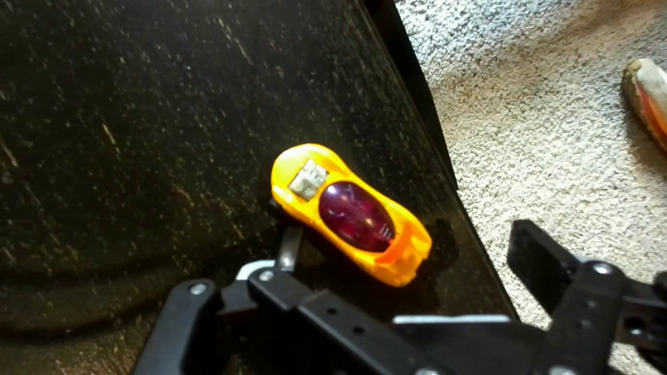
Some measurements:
[request] In this picture, how far from the camera is the yellow toy car?
[reply] 5.8 in or so.
[request] Can you estimate how long the yellow toy car is?
[reply] Around 2.8 in, longest side.
[request] How far should the jaws open to grab the yellow toy car?
[reply] About 1.1 in.
[request] Depth reading at the black table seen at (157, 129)?
[reply] Approximately 6.0 in.
